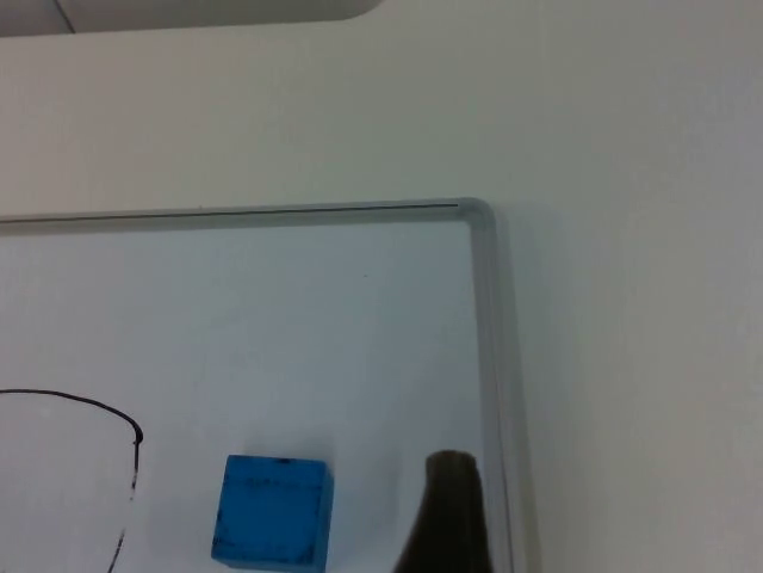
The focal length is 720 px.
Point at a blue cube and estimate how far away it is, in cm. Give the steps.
Pixel: (274, 513)
Edges: (218, 509), (329, 519)
Size in pixels = sqrt((329 - 218)^2 + (519 - 509)^2) = 111 px
Actual size: about 5.7 cm
Depth = focal length * actual size / size in pixels = 720 * 5.7 / 111 = 37.0 cm
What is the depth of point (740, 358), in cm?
43.2
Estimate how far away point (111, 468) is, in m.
0.423
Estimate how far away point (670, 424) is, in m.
0.416
